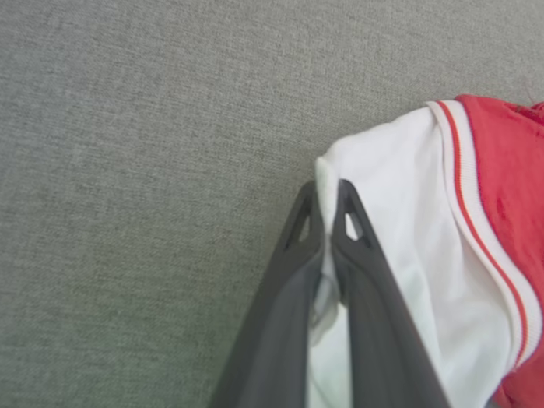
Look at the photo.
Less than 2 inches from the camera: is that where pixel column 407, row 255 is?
no
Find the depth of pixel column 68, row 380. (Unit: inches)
Along the camera's viewing axis, pixel column 68, row 380 is 5.1 inches out.
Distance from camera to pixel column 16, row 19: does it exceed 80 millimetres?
yes
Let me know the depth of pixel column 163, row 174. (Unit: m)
Pixel column 163, row 174 sits 0.147 metres from the camera.
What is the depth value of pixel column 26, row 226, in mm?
Relative to the camera, pixel column 26, row 226 sits at a depth of 133 millimetres.
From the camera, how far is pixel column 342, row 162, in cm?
In this image, the depth of pixel column 342, row 162 is roughly 14.0 centimetres.
